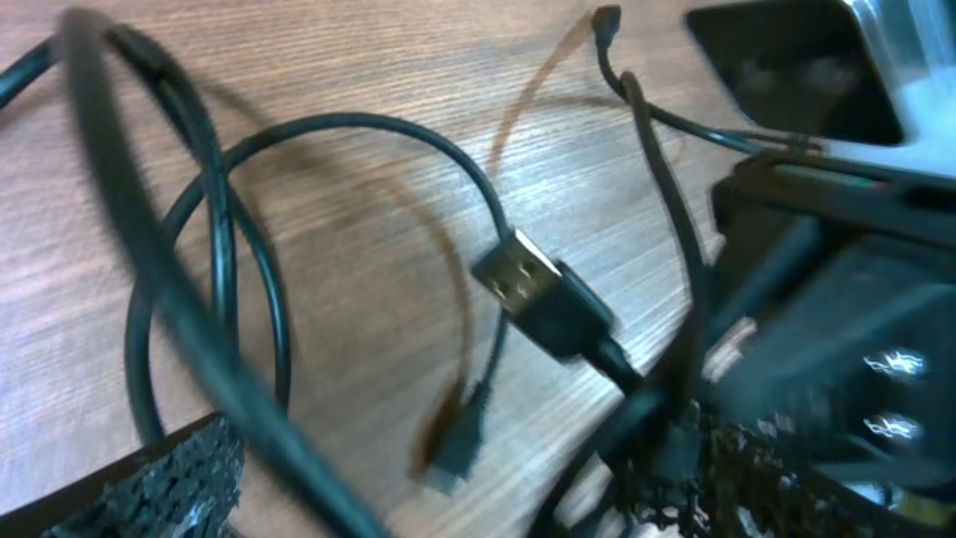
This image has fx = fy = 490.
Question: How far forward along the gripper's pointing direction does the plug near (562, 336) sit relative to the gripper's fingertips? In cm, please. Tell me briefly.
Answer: Roughly 4.9 cm.

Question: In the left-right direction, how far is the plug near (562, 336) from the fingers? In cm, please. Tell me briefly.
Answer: It's 2.5 cm right.

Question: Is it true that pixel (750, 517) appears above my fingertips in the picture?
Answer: No.

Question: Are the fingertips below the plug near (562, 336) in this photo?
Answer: Yes.

